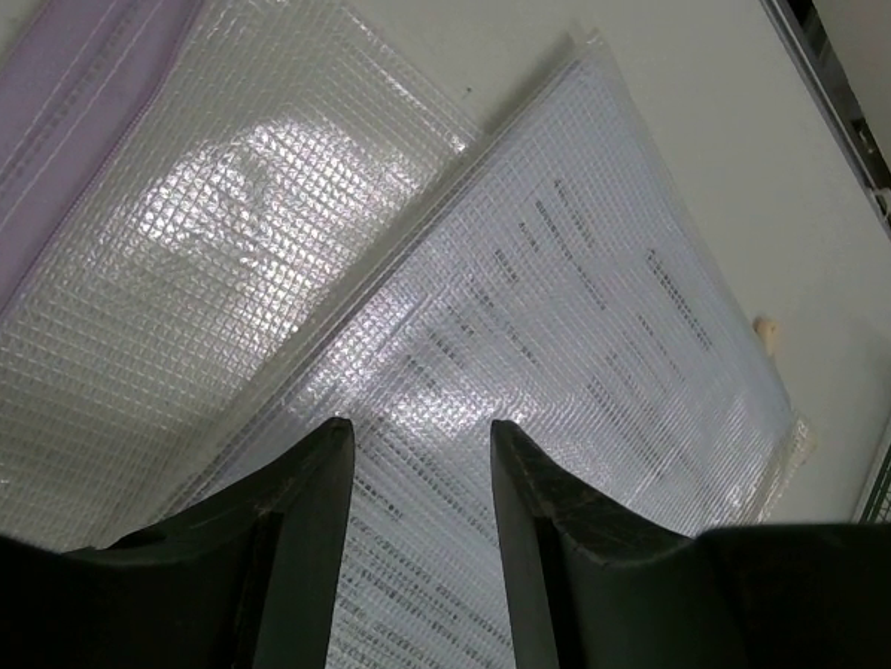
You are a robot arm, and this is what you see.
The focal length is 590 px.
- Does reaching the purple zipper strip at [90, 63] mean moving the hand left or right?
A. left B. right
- A
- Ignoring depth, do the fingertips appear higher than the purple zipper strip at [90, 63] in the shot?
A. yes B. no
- B
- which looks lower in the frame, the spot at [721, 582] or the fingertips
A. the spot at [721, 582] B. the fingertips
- A
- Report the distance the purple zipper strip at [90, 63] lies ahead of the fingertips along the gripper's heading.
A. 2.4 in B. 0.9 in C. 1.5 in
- A
